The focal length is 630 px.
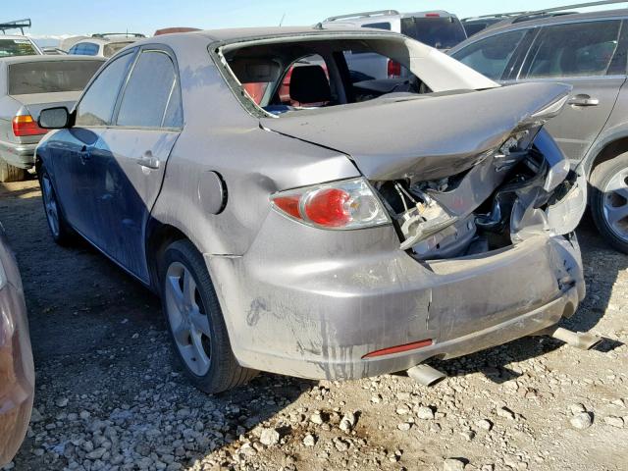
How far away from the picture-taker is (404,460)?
246cm

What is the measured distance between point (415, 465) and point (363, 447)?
22cm

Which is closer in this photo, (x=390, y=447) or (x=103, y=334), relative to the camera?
(x=390, y=447)

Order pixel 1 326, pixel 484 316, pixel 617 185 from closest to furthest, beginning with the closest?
pixel 1 326
pixel 484 316
pixel 617 185

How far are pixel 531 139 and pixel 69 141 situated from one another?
2976 mm

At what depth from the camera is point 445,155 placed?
87.0 inches

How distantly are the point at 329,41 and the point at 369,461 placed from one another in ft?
7.68

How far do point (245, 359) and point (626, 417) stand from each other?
1.60 m

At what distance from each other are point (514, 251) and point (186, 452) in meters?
1.56

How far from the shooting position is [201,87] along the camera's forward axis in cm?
286

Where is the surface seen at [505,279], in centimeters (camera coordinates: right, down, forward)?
(74, 17, 244)

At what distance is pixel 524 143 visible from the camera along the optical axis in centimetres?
285

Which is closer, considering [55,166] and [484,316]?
[484,316]

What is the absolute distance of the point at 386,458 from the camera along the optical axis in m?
2.47

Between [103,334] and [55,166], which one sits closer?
[103,334]

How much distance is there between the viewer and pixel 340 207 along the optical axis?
220cm

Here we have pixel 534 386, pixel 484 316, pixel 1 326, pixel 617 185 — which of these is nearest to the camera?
pixel 1 326

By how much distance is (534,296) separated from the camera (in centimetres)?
254

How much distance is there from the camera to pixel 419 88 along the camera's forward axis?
3996mm

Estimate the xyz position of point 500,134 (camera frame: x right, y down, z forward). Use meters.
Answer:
(0.69, -0.37, 2.33)

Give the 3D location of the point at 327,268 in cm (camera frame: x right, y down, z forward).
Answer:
(5, 12, 222)

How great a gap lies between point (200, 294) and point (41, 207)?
4.94 meters

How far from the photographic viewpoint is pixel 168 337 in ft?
11.5
